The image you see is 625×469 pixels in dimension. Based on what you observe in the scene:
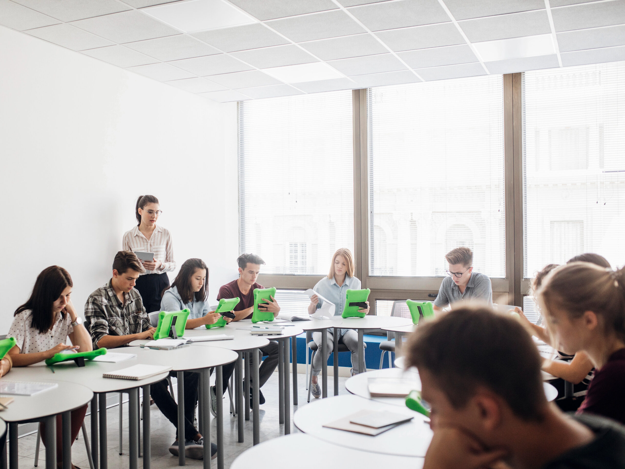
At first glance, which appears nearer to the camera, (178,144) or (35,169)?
(35,169)

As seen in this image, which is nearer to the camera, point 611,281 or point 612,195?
point 611,281

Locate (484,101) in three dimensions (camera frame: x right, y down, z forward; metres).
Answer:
(1.75, -1.35, 5.28)

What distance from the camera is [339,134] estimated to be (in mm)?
5891

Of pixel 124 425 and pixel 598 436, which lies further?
pixel 124 425

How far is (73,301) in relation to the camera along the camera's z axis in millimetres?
4141

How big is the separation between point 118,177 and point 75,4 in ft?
5.30

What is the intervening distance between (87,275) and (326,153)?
291 cm

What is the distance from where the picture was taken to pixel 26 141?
148 inches

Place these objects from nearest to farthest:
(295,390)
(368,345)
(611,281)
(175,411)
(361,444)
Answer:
(611,281), (361,444), (175,411), (295,390), (368,345)

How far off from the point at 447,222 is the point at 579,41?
6.68 ft

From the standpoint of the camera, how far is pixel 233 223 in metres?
6.30

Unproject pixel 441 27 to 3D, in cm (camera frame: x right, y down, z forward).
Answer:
(95, -152, 382)

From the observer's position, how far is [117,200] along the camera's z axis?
15.0 feet

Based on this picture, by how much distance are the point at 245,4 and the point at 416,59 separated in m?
1.77

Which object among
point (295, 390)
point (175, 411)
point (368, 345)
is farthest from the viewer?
point (368, 345)

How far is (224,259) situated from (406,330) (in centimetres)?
285

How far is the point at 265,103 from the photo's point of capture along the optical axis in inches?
245

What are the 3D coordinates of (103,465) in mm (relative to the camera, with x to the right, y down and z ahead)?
(-1066, 1177, 2650)

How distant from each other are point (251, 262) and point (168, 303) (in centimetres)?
85

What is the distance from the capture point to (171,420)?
3559 mm

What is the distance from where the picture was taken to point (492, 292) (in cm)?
502

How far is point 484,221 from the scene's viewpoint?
5.29 m
